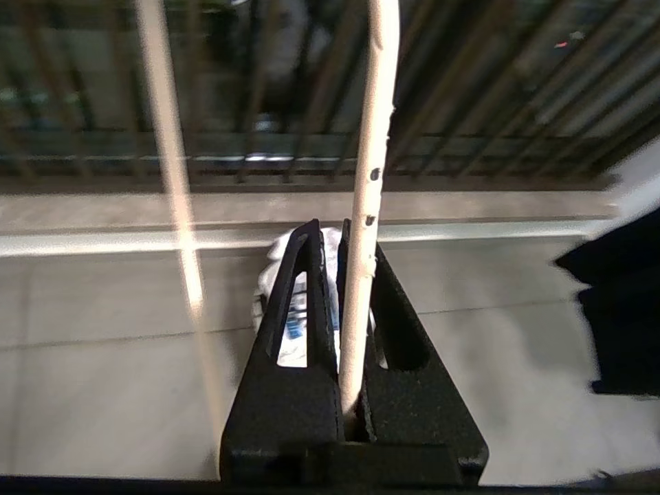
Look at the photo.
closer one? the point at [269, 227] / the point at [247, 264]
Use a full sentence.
Of the point at [269, 227] and the point at [247, 264], the camera is closer to the point at [269, 227].
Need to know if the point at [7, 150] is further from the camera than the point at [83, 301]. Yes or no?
No
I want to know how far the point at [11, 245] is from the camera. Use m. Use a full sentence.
From the lens, the point at [11, 245] is about 1.18 m away.
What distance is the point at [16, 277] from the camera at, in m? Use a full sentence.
Seen from the camera, the point at [16, 277] lies at a depth of 1.22 m.
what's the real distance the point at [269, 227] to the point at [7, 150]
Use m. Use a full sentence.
Going straight from the point at [269, 227] to the point at [7, 150] covers 0.65 m.
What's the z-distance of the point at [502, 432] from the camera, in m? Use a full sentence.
In camera coordinates, the point at [502, 432] has a depth of 1.47 m.
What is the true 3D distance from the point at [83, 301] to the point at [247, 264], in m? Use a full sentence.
The straight-line distance between the point at [83, 301] and the point at [247, 264] is 0.50 m.
